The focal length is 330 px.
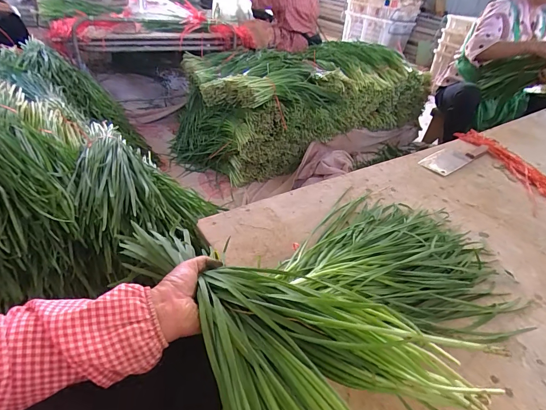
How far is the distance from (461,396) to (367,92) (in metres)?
1.354

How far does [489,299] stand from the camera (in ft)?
1.855

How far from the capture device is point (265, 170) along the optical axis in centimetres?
146.2

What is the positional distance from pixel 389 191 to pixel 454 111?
1.028 meters

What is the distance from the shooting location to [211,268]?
0.403 metres

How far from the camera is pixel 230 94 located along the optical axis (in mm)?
1291

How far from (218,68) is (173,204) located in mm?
998

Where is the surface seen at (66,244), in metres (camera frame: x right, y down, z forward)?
(-0.385, 0.074, 0.616)

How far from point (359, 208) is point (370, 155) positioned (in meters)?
1.028

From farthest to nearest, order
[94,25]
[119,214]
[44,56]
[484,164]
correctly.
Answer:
[94,25] → [44,56] → [484,164] → [119,214]

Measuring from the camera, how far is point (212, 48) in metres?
1.819

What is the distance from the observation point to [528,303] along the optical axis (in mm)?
571

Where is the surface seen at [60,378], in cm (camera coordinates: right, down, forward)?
(-18.8, 15.3, 29.3)

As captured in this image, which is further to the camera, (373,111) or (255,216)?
(373,111)

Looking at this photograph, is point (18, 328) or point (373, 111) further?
point (373, 111)

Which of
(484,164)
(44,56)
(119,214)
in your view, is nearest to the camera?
(119,214)

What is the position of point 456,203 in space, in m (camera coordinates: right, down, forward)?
(0.442, -0.003, 0.804)

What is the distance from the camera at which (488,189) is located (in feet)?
2.840

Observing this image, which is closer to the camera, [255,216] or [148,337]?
[148,337]

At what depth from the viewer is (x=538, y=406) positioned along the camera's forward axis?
1.418 feet

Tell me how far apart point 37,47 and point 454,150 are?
155.3cm

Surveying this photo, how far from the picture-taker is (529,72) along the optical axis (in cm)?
135.8

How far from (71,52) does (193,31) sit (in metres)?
0.574
